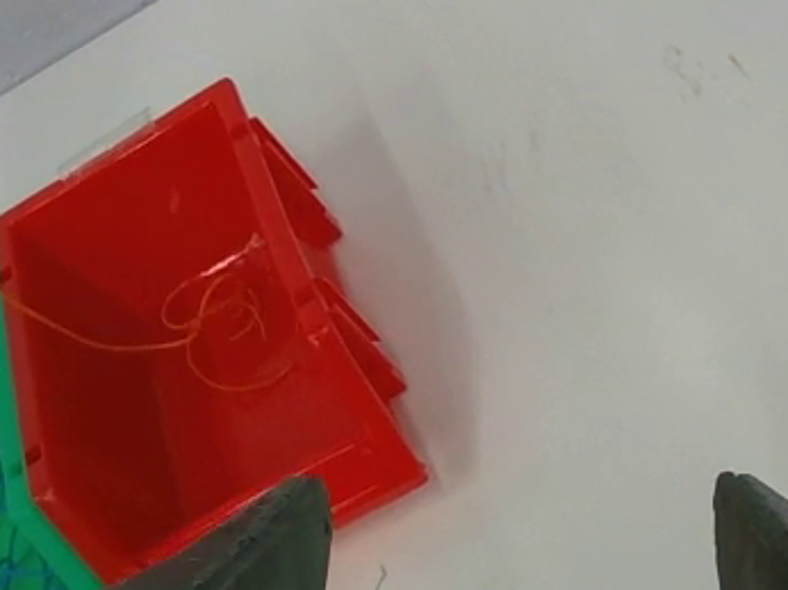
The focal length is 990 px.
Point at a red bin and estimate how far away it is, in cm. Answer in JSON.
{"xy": [178, 235], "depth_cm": 43.9}
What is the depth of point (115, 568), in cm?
34.9
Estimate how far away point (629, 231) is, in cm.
39.6
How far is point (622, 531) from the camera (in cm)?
34.5
